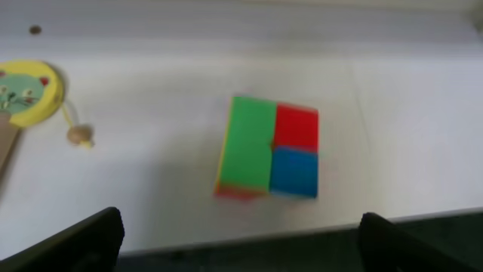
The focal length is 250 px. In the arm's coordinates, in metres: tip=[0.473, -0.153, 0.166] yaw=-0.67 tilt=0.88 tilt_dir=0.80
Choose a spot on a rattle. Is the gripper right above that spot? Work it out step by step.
Rattle: pixel (26, 94)
Where the gripper would land: (228, 222)
Offset right in the picture ≈ -0.134 m
Offset up in the picture ≈ 0.072 m
Picture right, in the arm's axes = (cos(yaw), sin(yaw)) = (cos(-0.67), sin(-0.67)) = (0.784, -0.621)
Picture up, in the arm's axes = (-sin(yaw), cos(yaw)) = (0.621, 0.784)
Move = offset right × picture right + offset up × picture up = -0.134 × (0.784, -0.621) + 0.072 × (0.621, 0.784) = (-0.060, 0.140) m
Target = tip + move = (0.473, -0.153) + (-0.060, 0.140) = (0.413, -0.013) m
Length of the move = √((-0.060)² + 0.140²) = 0.152 m
Lined up (within 0.02 m)? 0.152 ≥ 0.02, so no
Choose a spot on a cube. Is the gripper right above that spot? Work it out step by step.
Cube: pixel (271, 148)
Where the gripper would land: (228, 222)
Offset right in the picture ≈ 0.017 m
Offset up in the picture ≈ 0.034 m
Picture right, in the arm's axes = (cos(yaw), sin(yaw)) = (cos(-0.67), sin(-0.67)) = (0.784, -0.621)
Picture up, in the arm's axes = (-sin(yaw), cos(yaw)) = (0.621, 0.784)
Move = offset right × picture right + offset up × picture up = 0.017 × (0.784, -0.621) + 0.034 × (0.621, 0.784) = (0.034, 0.016) m
Target = tip + move = (0.473, -0.153) + (0.034, 0.016) = (0.507, -0.137) m
Length of the move = √(0.034² + 0.016²) = 0.038 m
Lined up (within 0.02 m)? 0.038 ≥ 0.02, so no
